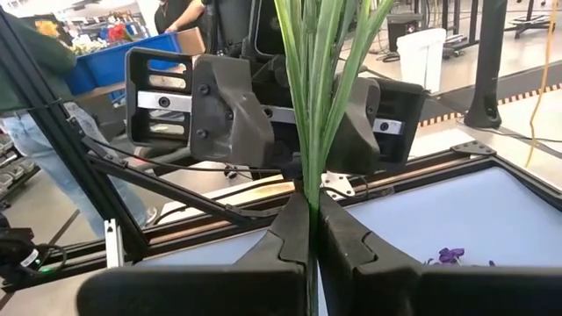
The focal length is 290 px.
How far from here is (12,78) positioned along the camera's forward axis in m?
0.39

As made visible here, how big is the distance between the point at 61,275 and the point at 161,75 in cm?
61.1

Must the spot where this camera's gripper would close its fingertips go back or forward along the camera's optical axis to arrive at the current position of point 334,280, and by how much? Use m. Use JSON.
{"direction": "back", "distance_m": 0.035}

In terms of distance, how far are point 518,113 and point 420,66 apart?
1.08 meters

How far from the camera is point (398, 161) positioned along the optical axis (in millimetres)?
204

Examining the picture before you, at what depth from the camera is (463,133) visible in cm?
67.7

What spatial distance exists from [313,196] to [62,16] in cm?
466.1

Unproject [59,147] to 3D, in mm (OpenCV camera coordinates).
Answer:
(-351, -19, 439)

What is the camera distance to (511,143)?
2.14 meters

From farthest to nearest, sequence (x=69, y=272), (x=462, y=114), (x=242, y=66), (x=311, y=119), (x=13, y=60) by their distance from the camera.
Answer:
(x=462, y=114)
(x=69, y=272)
(x=13, y=60)
(x=242, y=66)
(x=311, y=119)

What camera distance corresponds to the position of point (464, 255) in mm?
415

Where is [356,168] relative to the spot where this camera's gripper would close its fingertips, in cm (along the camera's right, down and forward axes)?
(2.2, -1.4, 2.0)

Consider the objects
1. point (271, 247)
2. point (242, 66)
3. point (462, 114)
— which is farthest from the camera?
point (462, 114)

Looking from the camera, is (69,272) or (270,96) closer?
(270,96)

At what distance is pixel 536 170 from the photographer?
71.77 inches

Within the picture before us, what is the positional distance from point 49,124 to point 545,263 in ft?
2.39

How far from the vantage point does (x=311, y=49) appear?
3.79 inches

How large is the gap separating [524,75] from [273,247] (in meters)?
4.04

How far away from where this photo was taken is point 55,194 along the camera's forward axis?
9.578ft

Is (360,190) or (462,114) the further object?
(462,114)

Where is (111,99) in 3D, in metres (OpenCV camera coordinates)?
(-1.618, -0.555, 2.630)

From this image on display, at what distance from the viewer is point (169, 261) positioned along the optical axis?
544 mm

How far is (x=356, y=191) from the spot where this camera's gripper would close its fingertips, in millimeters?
491

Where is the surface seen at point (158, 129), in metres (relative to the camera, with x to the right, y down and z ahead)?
(-0.081, -0.019, 0.182)

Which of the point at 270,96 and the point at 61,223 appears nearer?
the point at 270,96

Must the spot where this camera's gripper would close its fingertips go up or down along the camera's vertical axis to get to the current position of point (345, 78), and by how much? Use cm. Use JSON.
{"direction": "up", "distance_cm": 4.7}

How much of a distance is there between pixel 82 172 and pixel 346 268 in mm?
529
